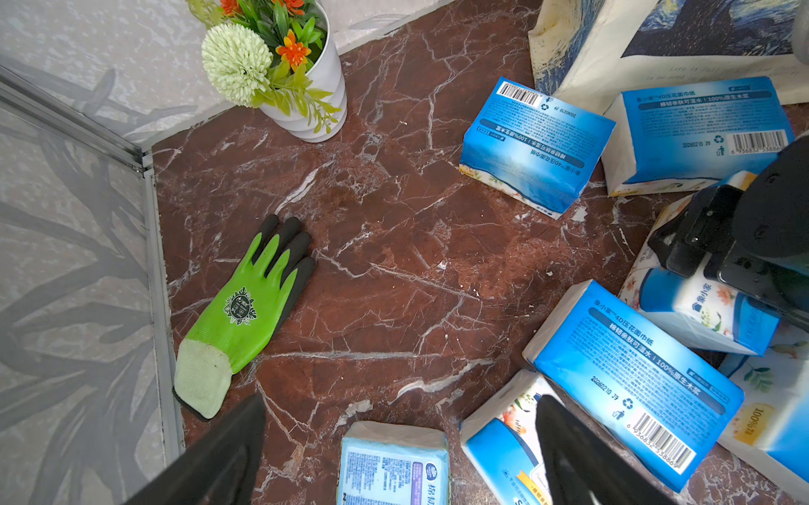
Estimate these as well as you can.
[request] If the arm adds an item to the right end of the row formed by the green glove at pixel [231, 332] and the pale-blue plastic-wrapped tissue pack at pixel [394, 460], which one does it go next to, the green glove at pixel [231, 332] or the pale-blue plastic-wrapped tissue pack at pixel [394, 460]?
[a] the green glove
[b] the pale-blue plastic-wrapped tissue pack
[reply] [b] the pale-blue plastic-wrapped tissue pack
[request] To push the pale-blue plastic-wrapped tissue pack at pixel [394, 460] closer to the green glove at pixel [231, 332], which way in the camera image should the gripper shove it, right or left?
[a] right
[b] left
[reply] [b] left
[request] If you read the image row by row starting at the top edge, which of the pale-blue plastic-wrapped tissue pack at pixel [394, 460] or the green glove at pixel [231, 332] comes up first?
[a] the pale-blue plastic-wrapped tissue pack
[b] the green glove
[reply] [b] the green glove
